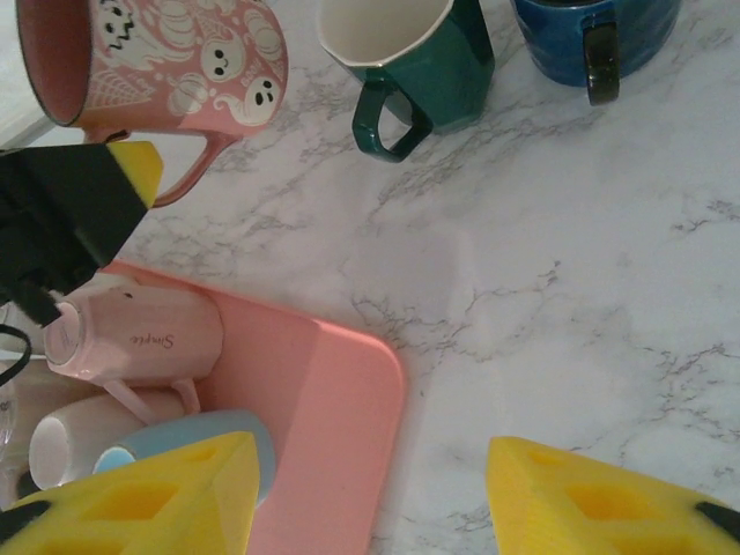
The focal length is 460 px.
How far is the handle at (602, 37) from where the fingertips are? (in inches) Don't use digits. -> Nine inches.
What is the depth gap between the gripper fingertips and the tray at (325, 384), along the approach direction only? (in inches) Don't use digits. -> Eight inches.
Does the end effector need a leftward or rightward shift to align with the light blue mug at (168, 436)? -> Left.
